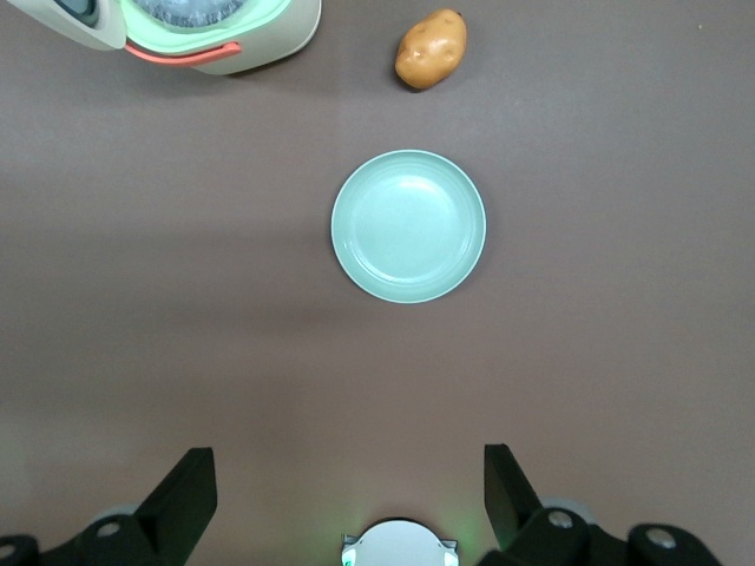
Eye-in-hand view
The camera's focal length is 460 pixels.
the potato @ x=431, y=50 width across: 9 cm
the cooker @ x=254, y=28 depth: 43 cm
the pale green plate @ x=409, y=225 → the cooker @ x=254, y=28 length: 28 cm
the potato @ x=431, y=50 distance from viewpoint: 51 cm
